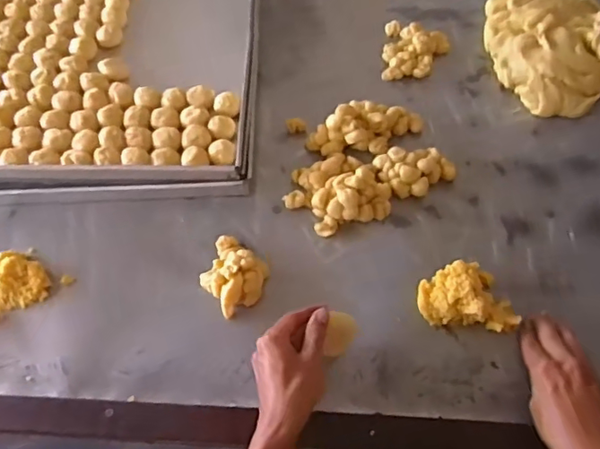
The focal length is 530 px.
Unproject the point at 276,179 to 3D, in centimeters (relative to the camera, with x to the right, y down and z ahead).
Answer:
(-3.1, -6.0, 71.5)

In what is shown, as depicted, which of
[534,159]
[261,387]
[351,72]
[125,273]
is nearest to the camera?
[261,387]

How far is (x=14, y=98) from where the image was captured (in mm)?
740

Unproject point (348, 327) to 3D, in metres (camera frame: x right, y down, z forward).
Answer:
(0.052, 0.111, 0.558)

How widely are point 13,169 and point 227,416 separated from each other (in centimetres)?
41.4

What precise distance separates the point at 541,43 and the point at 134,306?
0.652 meters

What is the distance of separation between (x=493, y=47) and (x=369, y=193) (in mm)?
343

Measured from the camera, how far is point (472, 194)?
685mm

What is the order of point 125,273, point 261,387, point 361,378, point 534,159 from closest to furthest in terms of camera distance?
point 261,387 → point 361,378 → point 125,273 → point 534,159

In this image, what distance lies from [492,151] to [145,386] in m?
0.530

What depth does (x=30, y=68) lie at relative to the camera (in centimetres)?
77.4

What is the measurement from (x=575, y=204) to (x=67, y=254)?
631 millimetres

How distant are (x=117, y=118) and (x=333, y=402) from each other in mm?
473

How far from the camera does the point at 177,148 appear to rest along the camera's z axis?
697 mm

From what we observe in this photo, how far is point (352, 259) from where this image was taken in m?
0.643

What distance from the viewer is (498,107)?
0.755 metres

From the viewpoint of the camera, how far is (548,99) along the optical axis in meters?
0.730

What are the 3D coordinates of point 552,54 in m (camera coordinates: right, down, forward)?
(0.345, -0.231, 0.730)

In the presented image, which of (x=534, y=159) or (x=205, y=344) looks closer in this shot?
(x=205, y=344)

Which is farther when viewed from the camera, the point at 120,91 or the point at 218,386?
the point at 120,91

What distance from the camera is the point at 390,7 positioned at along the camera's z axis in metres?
0.911

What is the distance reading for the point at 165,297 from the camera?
0.622m

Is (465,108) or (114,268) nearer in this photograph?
(114,268)
